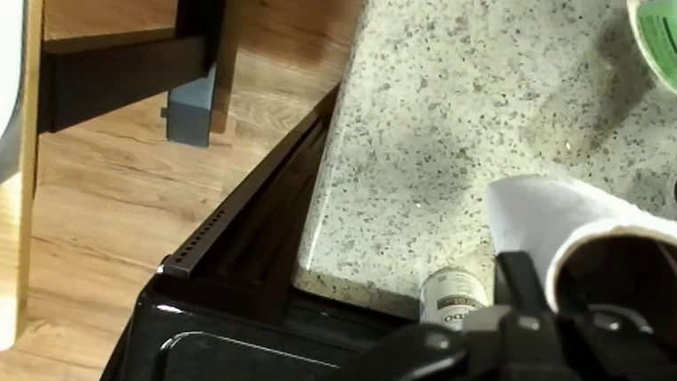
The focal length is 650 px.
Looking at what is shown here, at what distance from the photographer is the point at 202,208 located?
4.713ft

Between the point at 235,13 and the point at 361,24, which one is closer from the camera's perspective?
the point at 361,24

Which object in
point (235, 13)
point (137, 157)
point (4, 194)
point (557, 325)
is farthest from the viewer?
point (137, 157)

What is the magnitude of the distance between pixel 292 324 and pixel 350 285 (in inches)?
2.35

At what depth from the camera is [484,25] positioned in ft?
1.491

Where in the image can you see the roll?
(542, 214)

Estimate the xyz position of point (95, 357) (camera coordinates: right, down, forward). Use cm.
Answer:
(-55.4, 38.7, 156.1)

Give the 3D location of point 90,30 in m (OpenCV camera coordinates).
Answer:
(-0.468, -0.302, 1.344)

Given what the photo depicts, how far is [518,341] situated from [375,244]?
1.263 feet

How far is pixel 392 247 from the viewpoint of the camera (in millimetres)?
502

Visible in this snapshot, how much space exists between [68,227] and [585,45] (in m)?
1.283

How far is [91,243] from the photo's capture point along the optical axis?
1483 mm

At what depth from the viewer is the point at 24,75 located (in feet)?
1.770

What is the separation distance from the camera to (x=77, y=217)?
1.469m

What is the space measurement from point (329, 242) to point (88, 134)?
1.048m

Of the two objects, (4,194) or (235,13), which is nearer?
(4,194)

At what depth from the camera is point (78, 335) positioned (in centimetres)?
154.9

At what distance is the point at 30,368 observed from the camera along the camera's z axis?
1587 millimetres
